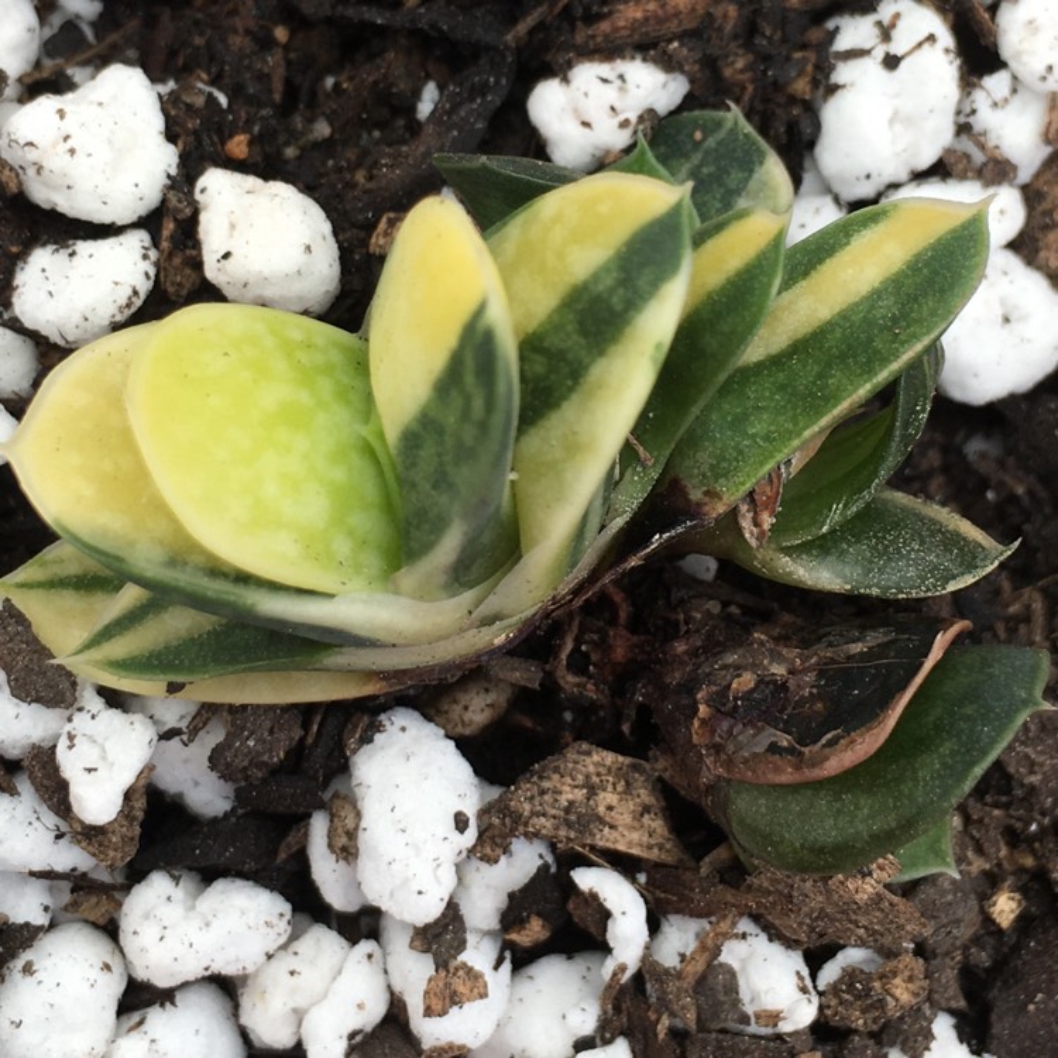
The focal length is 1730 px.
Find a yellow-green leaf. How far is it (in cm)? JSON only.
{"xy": [267, 443], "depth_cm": 6.4}
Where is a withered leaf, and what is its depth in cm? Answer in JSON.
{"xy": [794, 700], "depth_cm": 7.7}
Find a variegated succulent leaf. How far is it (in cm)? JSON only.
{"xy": [587, 343], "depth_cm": 6.1}
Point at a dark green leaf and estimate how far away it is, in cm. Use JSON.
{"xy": [830, 340], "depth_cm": 6.9}
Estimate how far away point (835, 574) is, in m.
0.078
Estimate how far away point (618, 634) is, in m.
0.085
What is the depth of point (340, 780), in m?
0.085
